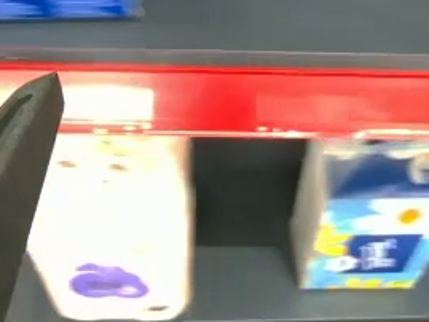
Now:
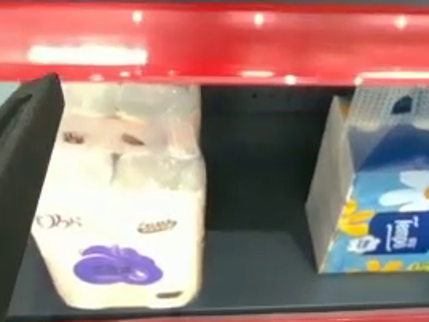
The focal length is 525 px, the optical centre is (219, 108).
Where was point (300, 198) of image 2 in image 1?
[287, 215]
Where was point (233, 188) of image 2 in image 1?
[223, 205]
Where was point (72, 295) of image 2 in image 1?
[67, 307]
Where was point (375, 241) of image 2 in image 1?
[352, 261]
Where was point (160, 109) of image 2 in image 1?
[148, 139]
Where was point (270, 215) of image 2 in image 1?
[257, 232]
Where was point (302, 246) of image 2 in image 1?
[287, 262]
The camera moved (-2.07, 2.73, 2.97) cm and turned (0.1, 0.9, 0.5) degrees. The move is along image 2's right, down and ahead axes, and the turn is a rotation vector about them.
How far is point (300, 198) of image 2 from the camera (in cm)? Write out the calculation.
Match in image 1: (287, 215)
Lens distortion: small
Without the rotation = (287, 215) rotated by (-0.1, -0.9, -0.5) degrees = (280, 215)
Parallax in x = 280 - 300 = -20 px
Pixels from centre = 280 - 219 = 61 px
Depth = (focal length · move right - pixels from centre · move ahead) / parallax = (525 · (-2.07) - 61 · 2.97) / (-20) = (-1086.75 - 181.17) / (-20) = -1267.92 / (-20) = 63.4 cm
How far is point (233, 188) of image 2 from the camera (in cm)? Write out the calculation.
Match in image 1: (223, 205)
Lens distortion: small
Without the rotation = (223, 205) rotated by (-0.1, -0.9, -0.5) degrees = (216, 206)
Parallax in y = 206 - 188 = 18 px
Pixels from centre = 206 - 108 = 98 px
Depth = (focal length · move down - pixels from centre · move ahead) / parallax = (525 · 2.73 - 98 · 2.97) / 18 = (1433.25 - 291.06) / 18 = 1142.19 / 18 = 63.5 cm
